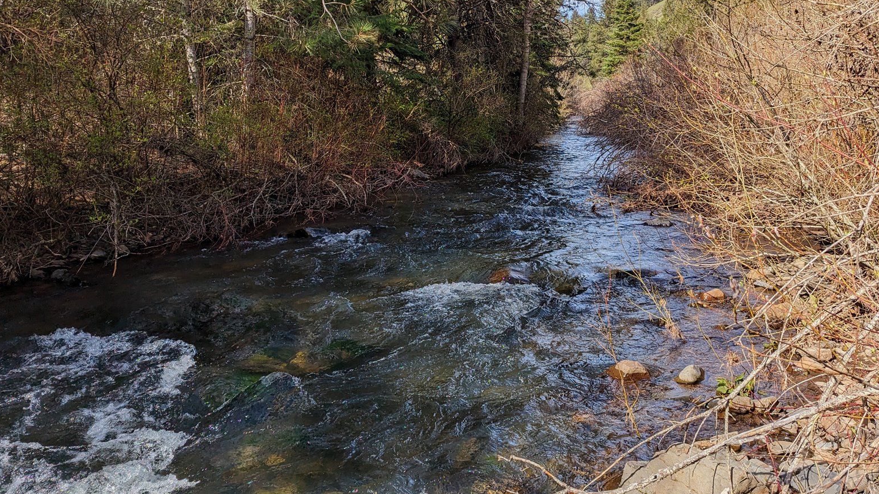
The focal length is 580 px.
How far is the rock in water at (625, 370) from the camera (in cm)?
491.0
